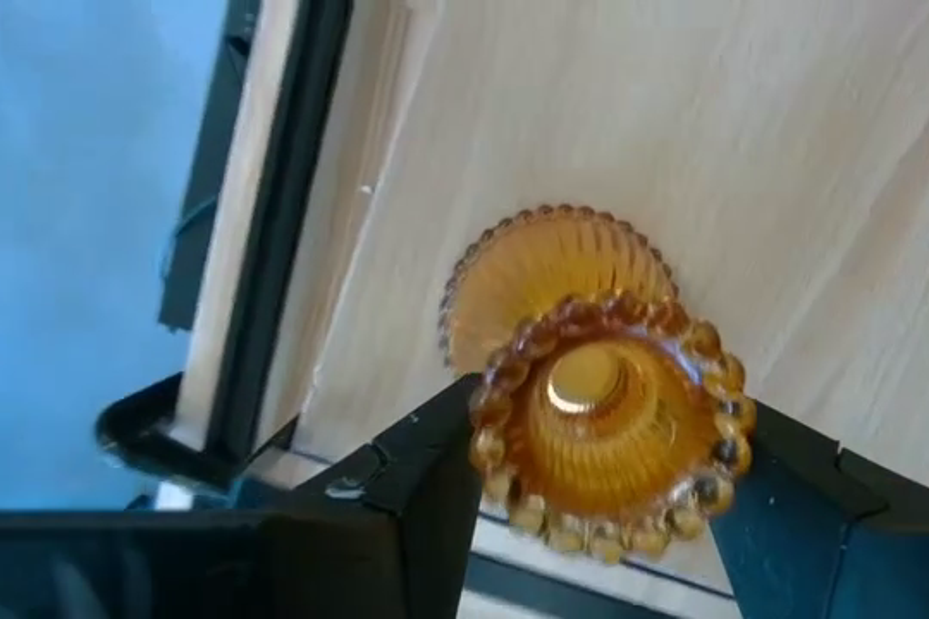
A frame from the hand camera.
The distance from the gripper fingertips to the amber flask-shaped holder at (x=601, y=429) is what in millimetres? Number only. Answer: 22
